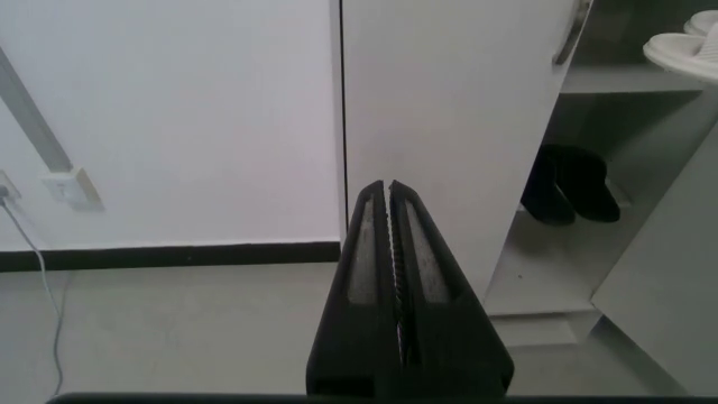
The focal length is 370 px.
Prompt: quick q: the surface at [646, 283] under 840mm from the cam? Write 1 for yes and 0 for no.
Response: 1

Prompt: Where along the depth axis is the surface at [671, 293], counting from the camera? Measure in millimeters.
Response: 520mm

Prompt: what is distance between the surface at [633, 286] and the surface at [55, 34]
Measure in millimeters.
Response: 975mm

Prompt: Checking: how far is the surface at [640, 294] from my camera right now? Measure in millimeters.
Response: 566mm

